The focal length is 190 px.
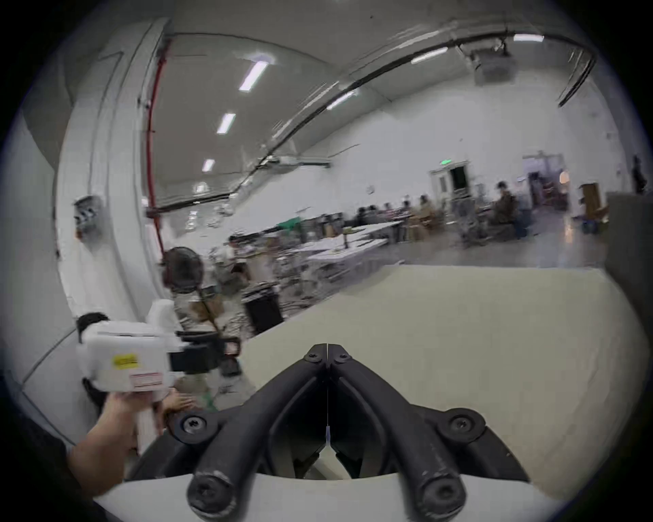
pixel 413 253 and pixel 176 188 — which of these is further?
pixel 176 188

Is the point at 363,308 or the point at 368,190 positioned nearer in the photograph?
the point at 363,308

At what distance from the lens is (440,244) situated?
393.7 cm

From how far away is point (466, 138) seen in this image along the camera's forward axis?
14.693ft

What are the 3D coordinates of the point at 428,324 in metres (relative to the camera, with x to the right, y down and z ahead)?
(0.453, 0.279, 0.754)

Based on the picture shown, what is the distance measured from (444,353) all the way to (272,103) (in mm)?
7176

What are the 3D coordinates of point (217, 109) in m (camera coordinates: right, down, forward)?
(-3.375, -4.730, 4.138)

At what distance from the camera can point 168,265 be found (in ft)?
3.57

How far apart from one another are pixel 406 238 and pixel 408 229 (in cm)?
25.3

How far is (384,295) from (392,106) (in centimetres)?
817.4

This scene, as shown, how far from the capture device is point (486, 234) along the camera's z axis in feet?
10.60

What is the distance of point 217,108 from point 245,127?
1539mm

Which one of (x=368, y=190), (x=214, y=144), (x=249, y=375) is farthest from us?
(x=368, y=190)

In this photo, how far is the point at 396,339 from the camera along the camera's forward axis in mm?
721

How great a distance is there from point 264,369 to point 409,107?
8.53 meters

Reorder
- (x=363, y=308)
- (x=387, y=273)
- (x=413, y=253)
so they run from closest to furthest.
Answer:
(x=363, y=308) → (x=387, y=273) → (x=413, y=253)

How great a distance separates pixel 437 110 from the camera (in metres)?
4.70

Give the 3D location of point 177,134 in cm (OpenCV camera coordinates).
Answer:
(-510.0, -434.4, 435.4)

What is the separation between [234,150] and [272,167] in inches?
96.95

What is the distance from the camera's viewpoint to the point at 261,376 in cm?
67.7

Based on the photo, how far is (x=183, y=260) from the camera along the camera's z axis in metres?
1.12

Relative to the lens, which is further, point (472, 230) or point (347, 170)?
point (347, 170)

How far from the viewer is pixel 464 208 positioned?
295.3 centimetres
